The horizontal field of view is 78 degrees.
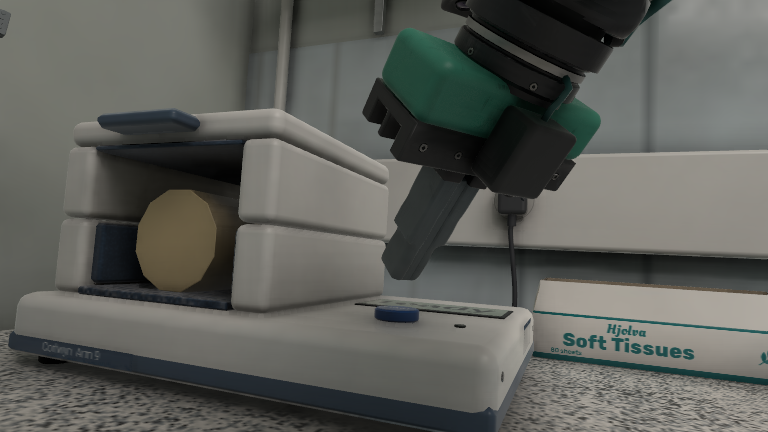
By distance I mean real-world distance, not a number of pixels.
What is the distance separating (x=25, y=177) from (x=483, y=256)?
551mm

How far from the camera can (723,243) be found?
1.735ft

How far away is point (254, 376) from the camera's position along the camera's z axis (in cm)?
26.0

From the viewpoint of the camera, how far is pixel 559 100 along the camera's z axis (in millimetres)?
207

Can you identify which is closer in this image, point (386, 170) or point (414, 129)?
point (414, 129)

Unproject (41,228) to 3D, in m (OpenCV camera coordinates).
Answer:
(-0.375, 0.014, 0.523)

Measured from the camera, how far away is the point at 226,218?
0.35m

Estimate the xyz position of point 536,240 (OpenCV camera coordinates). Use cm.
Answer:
(19.2, 3.1, 60.1)

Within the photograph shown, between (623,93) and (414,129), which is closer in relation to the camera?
(414,129)

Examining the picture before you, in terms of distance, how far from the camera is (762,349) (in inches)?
15.58

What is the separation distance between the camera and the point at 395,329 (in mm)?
260

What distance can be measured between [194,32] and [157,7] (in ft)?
0.23

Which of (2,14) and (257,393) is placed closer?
(257,393)

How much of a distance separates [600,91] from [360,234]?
41.3 cm

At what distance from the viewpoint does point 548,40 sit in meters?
0.19

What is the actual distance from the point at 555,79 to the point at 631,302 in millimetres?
309

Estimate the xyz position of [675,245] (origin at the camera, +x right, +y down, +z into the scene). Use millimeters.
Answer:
(333, 34, 545)

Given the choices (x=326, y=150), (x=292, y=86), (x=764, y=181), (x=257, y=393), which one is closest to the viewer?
(x=257, y=393)

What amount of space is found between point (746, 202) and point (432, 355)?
486 millimetres

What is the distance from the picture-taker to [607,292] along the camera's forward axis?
446 mm

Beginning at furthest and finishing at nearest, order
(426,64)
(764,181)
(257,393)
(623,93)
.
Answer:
(623,93), (764,181), (257,393), (426,64)

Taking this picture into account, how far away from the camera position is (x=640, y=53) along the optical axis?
61.7cm

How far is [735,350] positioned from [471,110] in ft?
1.18
